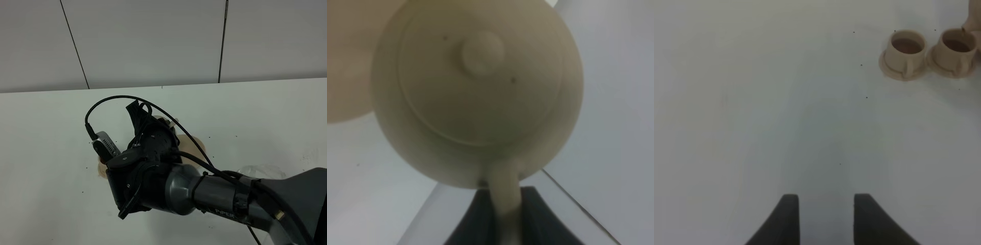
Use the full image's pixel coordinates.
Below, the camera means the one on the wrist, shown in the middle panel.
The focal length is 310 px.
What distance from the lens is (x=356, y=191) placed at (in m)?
0.359

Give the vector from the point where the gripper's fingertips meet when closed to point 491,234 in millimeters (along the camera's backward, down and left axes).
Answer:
(24, 4, 2)

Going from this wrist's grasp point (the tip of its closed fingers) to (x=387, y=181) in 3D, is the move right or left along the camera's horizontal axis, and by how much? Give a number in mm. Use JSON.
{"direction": "left", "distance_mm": 137}

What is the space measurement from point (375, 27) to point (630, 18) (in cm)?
32.1

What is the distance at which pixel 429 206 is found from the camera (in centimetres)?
62.8

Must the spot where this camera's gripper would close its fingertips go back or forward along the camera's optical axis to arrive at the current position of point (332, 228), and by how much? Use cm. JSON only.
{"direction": "forward", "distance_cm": 25.9}

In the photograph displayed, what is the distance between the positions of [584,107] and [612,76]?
0.182ft

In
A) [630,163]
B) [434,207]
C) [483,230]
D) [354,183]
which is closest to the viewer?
[483,230]

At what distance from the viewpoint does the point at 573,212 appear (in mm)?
480

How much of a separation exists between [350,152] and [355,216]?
0.487 ft

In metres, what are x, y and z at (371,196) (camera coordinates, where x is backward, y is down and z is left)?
(-0.402, 0.095, 0.153)

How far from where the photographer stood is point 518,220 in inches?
4.00

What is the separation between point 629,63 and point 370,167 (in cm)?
34.2

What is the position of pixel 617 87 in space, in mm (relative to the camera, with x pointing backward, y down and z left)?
(-418, -47, -167)

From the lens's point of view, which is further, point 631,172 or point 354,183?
point 631,172

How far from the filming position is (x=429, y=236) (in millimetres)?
641

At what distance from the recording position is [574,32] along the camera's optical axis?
440 mm

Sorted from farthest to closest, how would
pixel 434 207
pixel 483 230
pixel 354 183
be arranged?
pixel 434 207
pixel 354 183
pixel 483 230

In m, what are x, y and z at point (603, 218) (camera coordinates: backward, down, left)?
(-0.463, 0.141, -0.165)

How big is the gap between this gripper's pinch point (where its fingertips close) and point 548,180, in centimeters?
38.7

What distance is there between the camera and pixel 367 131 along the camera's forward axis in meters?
0.294

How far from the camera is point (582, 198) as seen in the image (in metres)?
0.471

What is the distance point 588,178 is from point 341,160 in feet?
1.087

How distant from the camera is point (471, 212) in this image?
3.80 inches

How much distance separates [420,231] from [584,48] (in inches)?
19.02

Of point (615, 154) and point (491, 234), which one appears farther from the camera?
point (615, 154)

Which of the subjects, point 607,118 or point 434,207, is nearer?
point 607,118
